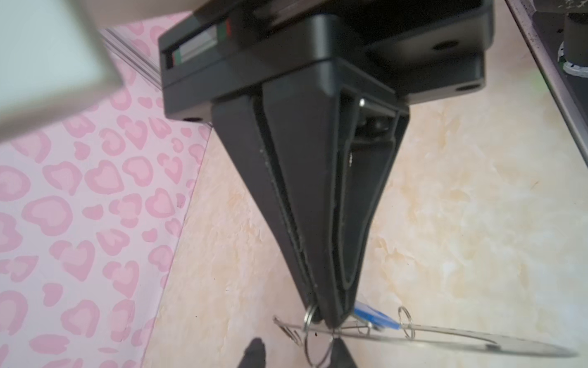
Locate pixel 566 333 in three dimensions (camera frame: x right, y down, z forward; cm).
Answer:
(22.4, 11.5, 22.4)

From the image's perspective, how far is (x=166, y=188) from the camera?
0.717 metres

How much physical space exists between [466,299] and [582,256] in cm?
9.9

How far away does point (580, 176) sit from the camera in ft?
0.874

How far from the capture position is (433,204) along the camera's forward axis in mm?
339

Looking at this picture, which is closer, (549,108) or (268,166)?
(268,166)

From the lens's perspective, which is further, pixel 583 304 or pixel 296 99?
pixel 583 304

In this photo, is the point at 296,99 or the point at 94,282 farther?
the point at 94,282

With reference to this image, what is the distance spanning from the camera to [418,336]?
28.5cm

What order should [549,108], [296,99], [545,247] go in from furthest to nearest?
[549,108] > [545,247] > [296,99]

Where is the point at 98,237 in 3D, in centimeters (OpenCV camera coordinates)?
(-40.3, 10.4, 56.9)

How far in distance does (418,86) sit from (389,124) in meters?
0.015

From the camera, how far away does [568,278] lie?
239 millimetres

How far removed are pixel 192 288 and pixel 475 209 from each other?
503 mm

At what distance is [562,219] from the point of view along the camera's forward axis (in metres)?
0.260

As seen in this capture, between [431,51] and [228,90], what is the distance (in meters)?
0.062

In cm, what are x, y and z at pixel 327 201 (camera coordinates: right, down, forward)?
(0.9, 0.5, 7.6)

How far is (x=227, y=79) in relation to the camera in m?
0.080

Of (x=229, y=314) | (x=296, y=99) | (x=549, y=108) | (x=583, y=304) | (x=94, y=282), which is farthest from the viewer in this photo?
(x=94, y=282)

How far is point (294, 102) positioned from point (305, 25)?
0.052 ft

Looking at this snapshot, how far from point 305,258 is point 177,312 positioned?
21.97 inches

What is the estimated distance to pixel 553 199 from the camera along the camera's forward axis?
27.0 centimetres

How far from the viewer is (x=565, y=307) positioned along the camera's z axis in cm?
23.1
